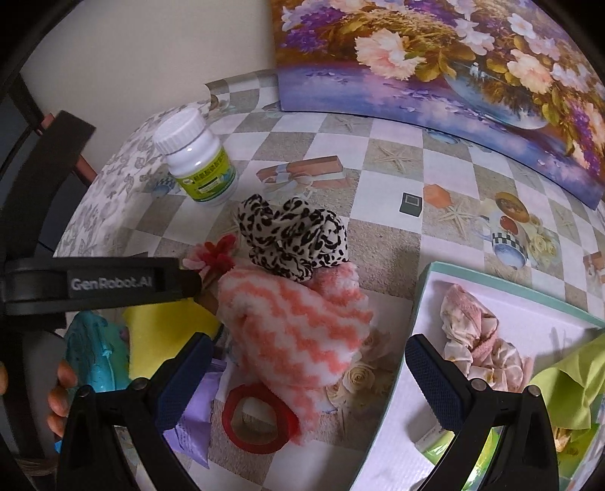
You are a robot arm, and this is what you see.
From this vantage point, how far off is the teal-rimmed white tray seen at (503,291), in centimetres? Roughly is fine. Roughly 14 cm
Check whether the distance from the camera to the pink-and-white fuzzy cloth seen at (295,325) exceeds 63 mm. Yes
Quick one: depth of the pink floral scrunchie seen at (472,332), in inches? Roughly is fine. Roughly 5 in
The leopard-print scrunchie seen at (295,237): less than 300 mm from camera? Yes
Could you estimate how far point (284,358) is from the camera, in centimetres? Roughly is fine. Roughly 11 cm
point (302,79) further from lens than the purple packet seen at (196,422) Yes
